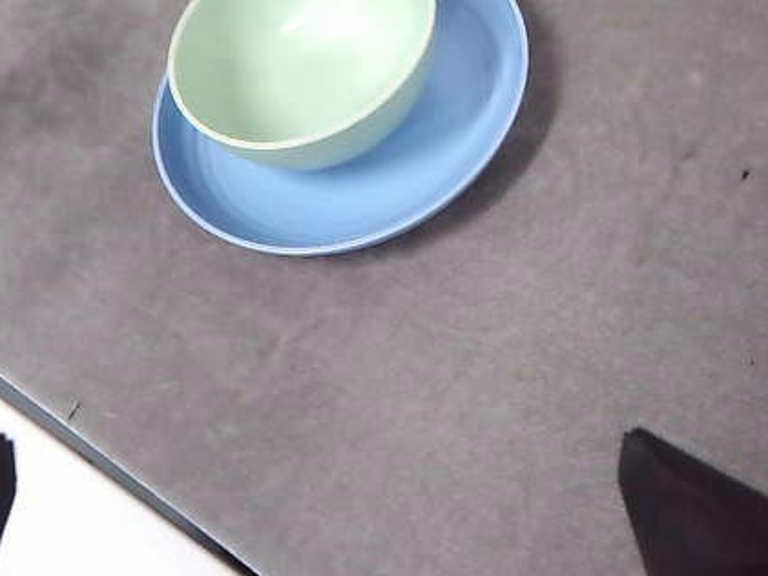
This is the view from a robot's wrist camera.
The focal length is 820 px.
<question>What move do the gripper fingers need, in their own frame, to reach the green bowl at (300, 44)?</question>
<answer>Left by 1.0cm, then up by 2.0cm, then forward by 35.6cm.</answer>
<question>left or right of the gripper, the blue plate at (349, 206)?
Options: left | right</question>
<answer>right</answer>
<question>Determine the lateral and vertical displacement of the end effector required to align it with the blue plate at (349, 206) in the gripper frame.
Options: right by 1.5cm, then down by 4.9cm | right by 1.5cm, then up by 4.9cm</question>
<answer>right by 1.5cm, then down by 4.9cm</answer>
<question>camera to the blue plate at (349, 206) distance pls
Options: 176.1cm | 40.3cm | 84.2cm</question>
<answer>40.3cm</answer>
